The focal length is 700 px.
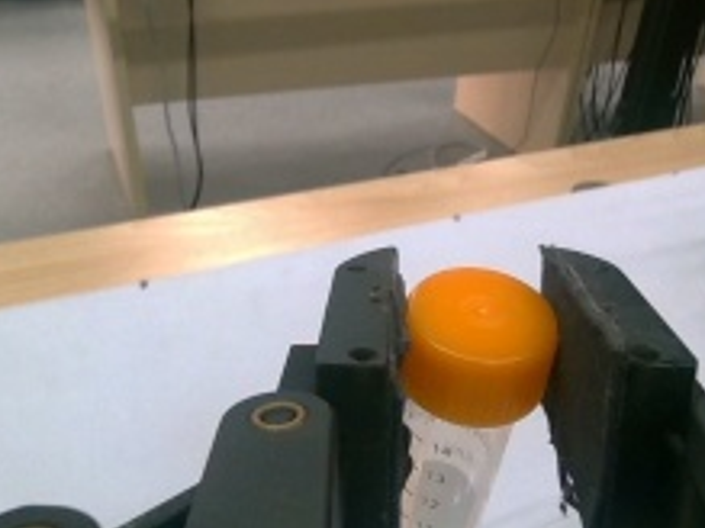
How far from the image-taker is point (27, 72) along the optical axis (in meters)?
2.661

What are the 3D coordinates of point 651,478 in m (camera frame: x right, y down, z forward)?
(0.035, 0.025, 0.078)

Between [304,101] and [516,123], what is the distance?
79.4 centimetres

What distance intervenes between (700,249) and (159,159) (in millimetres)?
1529

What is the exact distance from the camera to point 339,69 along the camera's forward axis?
1614 millimetres

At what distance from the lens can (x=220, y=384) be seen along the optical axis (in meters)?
0.323

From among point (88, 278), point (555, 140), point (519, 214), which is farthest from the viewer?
point (555, 140)

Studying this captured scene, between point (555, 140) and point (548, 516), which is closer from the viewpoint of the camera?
point (548, 516)

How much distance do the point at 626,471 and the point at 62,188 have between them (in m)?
2.019

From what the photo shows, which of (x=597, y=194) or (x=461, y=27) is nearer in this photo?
(x=597, y=194)

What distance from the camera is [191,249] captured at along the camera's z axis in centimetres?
45.5

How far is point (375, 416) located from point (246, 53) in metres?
1.528

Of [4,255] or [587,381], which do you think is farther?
[4,255]

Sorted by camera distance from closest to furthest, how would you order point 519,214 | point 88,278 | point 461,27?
1. point 88,278
2. point 519,214
3. point 461,27

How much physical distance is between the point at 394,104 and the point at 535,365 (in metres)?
2.481

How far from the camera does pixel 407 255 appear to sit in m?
0.418

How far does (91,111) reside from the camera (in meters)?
2.377

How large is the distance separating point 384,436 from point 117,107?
5.122 ft

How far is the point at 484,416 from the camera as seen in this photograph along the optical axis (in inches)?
3.72

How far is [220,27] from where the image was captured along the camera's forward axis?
58.11 inches

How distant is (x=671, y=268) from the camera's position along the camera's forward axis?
41.6 cm

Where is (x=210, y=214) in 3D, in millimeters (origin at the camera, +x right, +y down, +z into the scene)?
(-96, -34, 491)

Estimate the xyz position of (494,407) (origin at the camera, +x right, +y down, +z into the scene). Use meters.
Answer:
(0.019, 0.020, 0.094)
